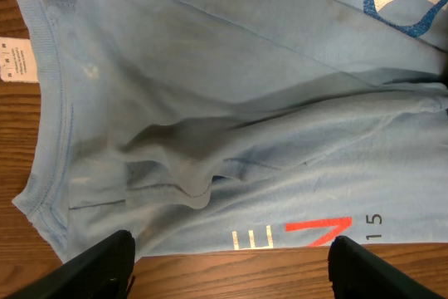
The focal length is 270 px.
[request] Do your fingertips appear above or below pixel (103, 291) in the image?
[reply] above
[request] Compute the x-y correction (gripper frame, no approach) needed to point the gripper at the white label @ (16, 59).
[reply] left 14 cm, up 5 cm
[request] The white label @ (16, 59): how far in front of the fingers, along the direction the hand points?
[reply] around 11 cm
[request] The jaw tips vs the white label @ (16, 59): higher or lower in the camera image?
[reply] lower
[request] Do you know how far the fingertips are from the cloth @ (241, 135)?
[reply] around 10 cm
